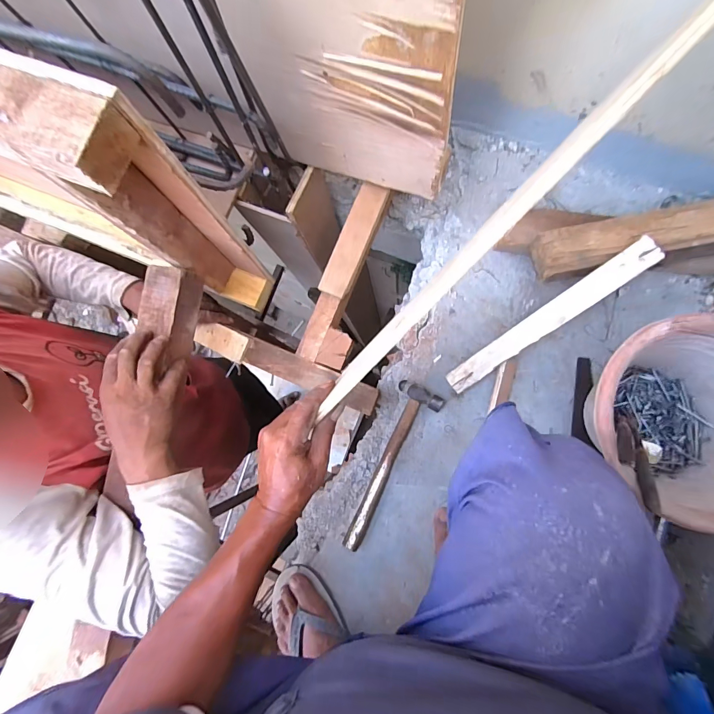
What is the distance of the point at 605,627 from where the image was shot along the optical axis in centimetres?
27.1

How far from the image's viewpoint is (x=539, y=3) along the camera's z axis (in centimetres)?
48.4

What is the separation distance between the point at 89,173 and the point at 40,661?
2.429 ft

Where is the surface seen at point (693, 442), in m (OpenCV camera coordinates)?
(0.490, 0.124, 0.542)

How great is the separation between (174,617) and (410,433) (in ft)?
1.330

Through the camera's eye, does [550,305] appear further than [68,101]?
Yes

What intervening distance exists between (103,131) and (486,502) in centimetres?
41.7

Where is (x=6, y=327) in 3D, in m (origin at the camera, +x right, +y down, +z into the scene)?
(-0.521, -0.044, 0.554)

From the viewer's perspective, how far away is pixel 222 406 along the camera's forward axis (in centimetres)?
94.7

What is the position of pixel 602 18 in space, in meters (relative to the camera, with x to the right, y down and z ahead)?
(0.301, -0.414, 0.455)

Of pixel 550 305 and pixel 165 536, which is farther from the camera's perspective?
pixel 550 305

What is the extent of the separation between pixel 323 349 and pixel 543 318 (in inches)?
13.81

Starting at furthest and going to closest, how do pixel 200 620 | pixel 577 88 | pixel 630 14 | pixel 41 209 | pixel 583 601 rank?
pixel 41 209, pixel 577 88, pixel 630 14, pixel 200 620, pixel 583 601

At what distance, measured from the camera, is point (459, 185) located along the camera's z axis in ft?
2.252

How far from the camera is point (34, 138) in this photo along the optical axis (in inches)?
10.67

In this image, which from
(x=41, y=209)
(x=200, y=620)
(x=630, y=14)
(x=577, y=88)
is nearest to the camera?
(x=200, y=620)

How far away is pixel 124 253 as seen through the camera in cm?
65.9

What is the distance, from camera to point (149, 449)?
18.60 inches

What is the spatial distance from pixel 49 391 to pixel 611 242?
82.0 cm

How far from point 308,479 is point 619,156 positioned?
0.724 meters

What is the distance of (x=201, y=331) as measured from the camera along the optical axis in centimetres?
65.6

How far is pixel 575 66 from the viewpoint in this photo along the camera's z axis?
0.503 m

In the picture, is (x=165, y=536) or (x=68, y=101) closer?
(x=68, y=101)
